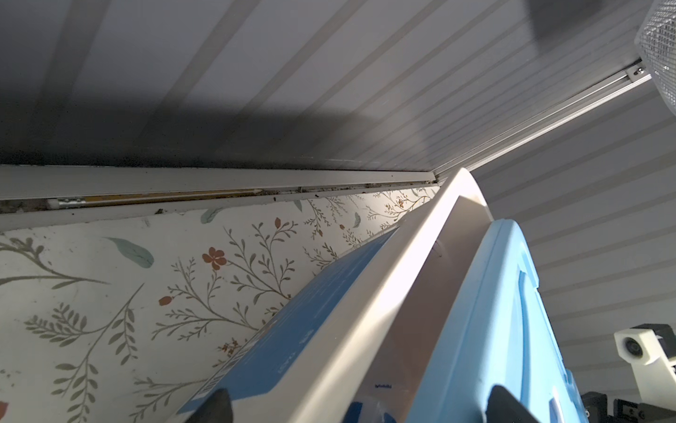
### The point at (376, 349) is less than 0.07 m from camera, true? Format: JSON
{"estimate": false}

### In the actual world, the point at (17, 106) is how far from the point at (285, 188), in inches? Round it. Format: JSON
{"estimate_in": 9}

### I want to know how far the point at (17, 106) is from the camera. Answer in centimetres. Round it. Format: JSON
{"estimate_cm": 18}

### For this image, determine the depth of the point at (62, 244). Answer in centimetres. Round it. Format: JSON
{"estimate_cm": 20}

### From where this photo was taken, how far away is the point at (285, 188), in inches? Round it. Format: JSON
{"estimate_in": 15}

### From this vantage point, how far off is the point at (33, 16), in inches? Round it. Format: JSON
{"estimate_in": 6}

